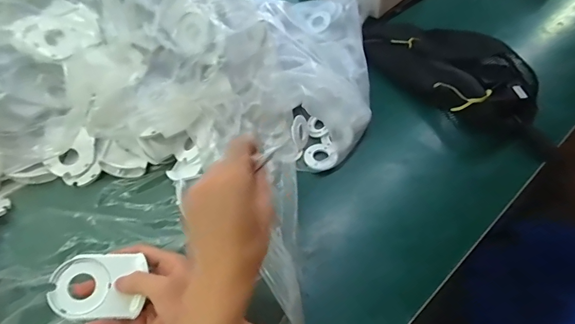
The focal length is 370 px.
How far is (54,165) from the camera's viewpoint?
1.576ft

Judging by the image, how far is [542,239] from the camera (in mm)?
946

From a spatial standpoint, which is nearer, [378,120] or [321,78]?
[321,78]

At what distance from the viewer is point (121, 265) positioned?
359mm

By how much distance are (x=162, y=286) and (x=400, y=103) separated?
1.351ft

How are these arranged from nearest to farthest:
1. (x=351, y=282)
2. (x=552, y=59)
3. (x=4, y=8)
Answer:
(x=351, y=282)
(x=4, y=8)
(x=552, y=59)

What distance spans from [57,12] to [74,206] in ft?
0.806

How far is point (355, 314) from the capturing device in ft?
1.259

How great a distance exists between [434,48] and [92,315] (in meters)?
0.596

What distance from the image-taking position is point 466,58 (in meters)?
0.561

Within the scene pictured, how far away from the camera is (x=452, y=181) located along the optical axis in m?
0.494

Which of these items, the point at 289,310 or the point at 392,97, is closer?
the point at 289,310

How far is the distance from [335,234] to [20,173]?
40.7cm

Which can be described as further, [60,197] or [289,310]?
[60,197]

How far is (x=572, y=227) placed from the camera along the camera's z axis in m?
0.950

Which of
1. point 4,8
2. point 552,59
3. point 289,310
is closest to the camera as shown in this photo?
point 289,310

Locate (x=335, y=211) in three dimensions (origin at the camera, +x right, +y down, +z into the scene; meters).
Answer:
(0.059, 0.062, 0.459)

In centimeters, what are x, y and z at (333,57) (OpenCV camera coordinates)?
(7.1, -16.2, 56.9)

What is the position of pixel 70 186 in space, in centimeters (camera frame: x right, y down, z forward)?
(-28.3, 3.2, 48.7)

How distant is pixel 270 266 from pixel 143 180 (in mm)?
220

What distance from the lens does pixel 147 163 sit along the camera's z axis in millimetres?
498

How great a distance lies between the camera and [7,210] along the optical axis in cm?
46.4
